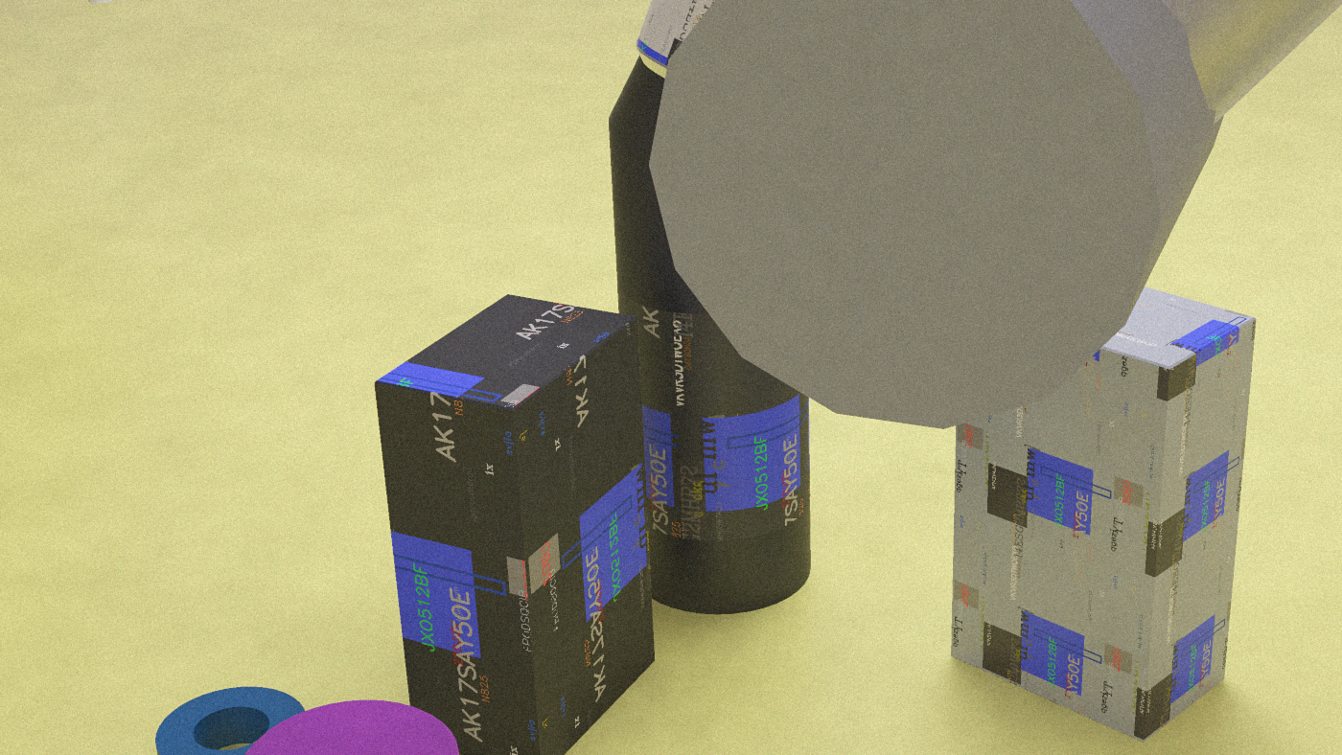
> Which is nearest the camera out of the point at x=773, y=586 and the box at x=520, y=523?
The box at x=520, y=523
> Which is nearest the camera out of the point at x=112, y=0 and the point at x=711, y=561?
The point at x=711, y=561
> Which is nearest the camera out of the point at x=77, y=18 and the point at x=82, y=464?
The point at x=82, y=464
